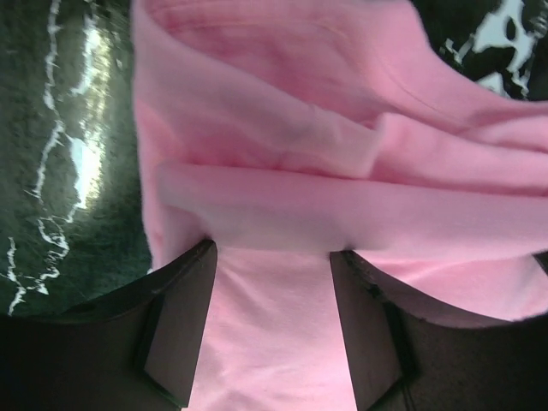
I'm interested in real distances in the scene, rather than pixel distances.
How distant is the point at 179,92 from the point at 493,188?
0.14 meters

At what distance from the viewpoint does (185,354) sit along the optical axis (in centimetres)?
11.0

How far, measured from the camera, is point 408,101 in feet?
0.43

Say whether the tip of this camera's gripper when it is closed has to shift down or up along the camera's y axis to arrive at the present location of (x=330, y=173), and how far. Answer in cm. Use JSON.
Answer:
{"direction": "up", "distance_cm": 3.4}

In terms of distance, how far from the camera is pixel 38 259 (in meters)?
0.15

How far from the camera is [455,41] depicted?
13.0 centimetres

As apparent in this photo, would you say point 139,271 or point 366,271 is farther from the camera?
point 139,271

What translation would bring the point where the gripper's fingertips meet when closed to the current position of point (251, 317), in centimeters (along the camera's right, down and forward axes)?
(-1.0, 3.5, 1.7)

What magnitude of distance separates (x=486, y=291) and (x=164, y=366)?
6.70 inches

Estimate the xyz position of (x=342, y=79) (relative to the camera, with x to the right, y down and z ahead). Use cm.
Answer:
(2.6, -4.9, 12.6)

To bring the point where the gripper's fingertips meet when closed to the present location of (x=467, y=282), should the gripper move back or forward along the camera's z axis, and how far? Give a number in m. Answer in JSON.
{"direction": "forward", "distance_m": 0.024}

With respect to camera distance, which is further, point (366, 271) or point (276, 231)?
point (276, 231)

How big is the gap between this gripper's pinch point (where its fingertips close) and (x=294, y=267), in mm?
14

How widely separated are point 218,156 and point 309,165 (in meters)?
0.04

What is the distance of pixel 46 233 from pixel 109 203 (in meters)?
0.03

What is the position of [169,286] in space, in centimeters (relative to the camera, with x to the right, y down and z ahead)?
(-3.0, 2.2, 9.4)

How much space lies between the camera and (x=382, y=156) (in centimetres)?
13.6

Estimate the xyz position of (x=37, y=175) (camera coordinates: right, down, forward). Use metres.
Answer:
(-0.094, -0.013, 0.130)

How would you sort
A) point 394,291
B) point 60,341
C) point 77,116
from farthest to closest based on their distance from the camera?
point 77,116 > point 394,291 > point 60,341

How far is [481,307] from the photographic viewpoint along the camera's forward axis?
0.18 m

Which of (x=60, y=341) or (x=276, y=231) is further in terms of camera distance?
(x=276, y=231)

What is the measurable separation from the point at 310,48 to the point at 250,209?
6.3cm

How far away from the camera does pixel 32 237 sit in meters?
0.14

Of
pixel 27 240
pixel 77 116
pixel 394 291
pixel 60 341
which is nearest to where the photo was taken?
pixel 60 341

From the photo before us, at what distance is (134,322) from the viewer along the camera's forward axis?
0.07 m

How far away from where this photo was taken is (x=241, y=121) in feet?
0.41

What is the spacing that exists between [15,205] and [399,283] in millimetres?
149
